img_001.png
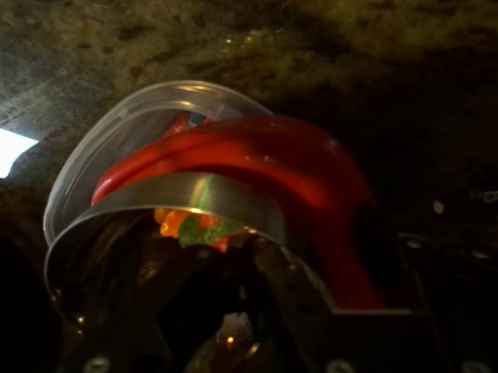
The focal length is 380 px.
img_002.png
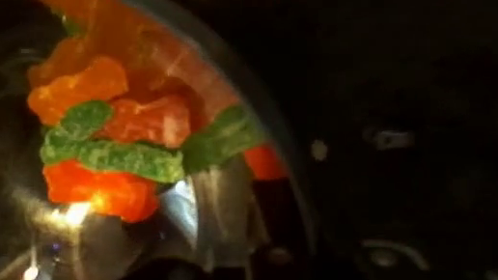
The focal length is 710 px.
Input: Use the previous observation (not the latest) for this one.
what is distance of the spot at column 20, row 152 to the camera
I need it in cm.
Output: 30.4 cm
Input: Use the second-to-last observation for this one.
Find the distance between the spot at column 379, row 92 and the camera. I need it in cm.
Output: 25.1 cm
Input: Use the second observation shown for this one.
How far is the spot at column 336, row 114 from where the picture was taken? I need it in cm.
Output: 32.9 cm
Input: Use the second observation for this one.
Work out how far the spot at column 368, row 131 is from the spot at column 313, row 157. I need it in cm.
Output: 2.8 cm
